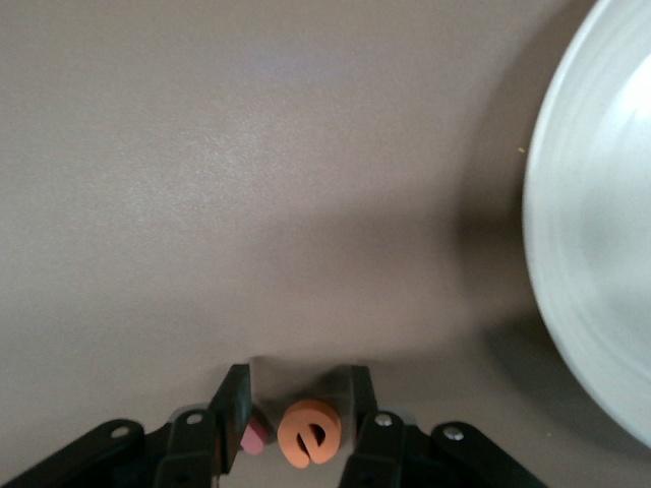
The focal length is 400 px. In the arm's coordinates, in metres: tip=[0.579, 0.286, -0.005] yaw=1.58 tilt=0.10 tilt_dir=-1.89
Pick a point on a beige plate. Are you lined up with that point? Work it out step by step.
Beige plate: at (595, 264)
Going straight down, the gripper lands at: (302, 388)
Offset right in the image ~ 0.111 m
Offset up in the image ~ 0.052 m
Image right, in the arm's axes = (cos(yaw), sin(yaw)) = (cos(1.58), sin(1.58)) = (-0.009, 1.000)
Image up, in the arm's axes = (-sin(yaw), cos(yaw)) = (-1.000, -0.009)
Move = offset right * image right + offset up * image up = 0.111 * (-0.009, 1.000) + 0.052 * (-1.000, -0.009) = (-0.053, 0.111) m
New position = tip + move = (0.579, 0.286) + (-0.053, 0.111) = (0.526, 0.397) m
Distance to move = sqrt((-0.053)**2 + 0.111**2) = 0.123 m
Lined up (within 0.02 m)? 0.123 >= 0.02, so no
